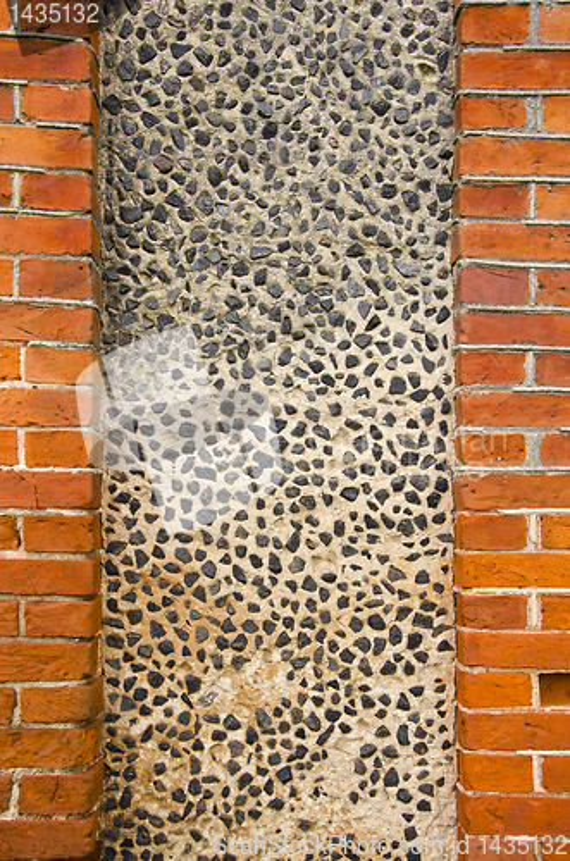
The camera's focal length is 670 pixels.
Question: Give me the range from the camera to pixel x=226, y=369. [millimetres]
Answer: 964 mm.

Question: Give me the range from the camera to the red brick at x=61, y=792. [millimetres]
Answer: 866 mm.

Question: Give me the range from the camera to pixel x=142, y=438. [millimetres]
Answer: 958 mm.

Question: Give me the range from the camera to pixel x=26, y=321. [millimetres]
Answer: 891 mm.

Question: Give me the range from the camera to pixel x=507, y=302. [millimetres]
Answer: 921 mm.

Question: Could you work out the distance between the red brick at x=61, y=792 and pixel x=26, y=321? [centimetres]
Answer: I'd say 61.3 cm.

